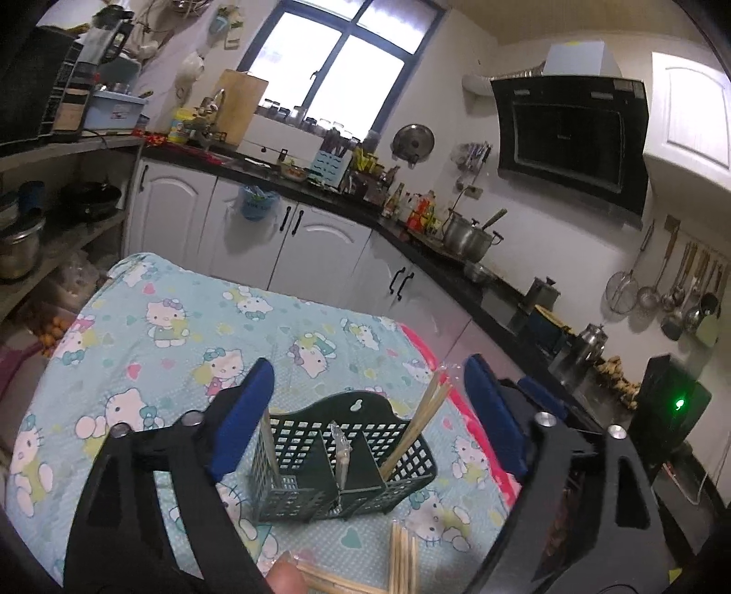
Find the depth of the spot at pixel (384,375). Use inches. 21.9
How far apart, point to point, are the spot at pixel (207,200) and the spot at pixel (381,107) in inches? 53.7
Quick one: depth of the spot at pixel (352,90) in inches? 62.8
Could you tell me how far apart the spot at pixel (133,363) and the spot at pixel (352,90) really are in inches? 78.7
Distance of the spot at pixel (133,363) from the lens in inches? 11.4
